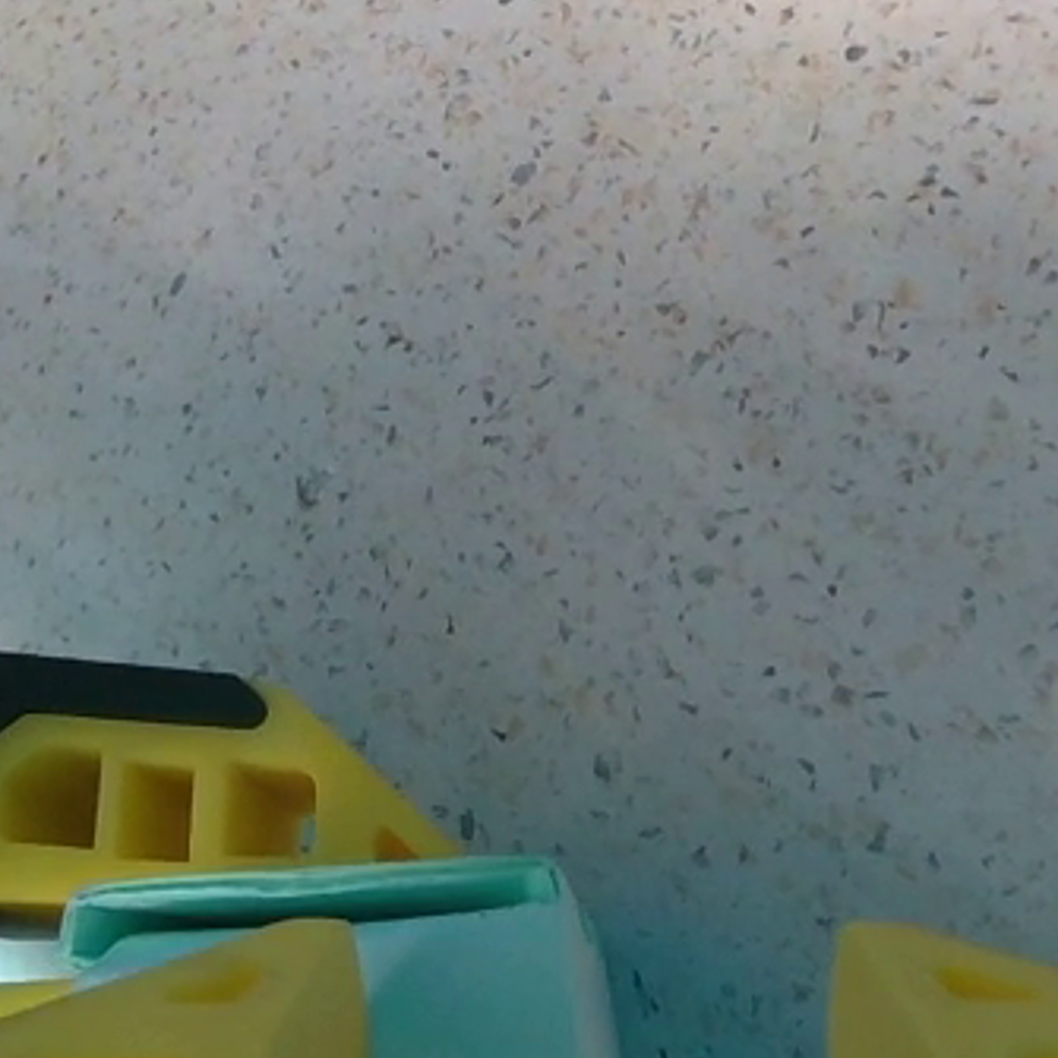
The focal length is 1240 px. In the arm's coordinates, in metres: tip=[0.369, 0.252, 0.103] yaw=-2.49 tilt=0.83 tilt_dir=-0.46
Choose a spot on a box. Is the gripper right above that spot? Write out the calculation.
Box: pixel (475, 1050)
Going straight down, the gripper lands at: (602, 981)
Offset right in the image: about -0.010 m
Offset up in the image: about -0.005 m
Image right, in the arm's axes = (cos(yaw), sin(yaw)) = (cos(-2.49), sin(-2.49)) = (-0.795, -0.606)
Image up, in the arm's axes = (-sin(yaw), cos(yaw)) = (0.606, -0.795)
Move = offset right * image right + offset up * image up = -0.010 * (-0.795, -0.606) + (-0.005) * (0.606, -0.795) = (0.005, 0.010) m
New position = tip + move = (0.369, 0.252) + (0.005, 0.010) = (0.374, 0.262) m
Distance to move = sqrt(0.005^2 + 0.010^2) = 0.011 m
Lined up (within 0.02 m)? 0.011 < 0.02, so yes
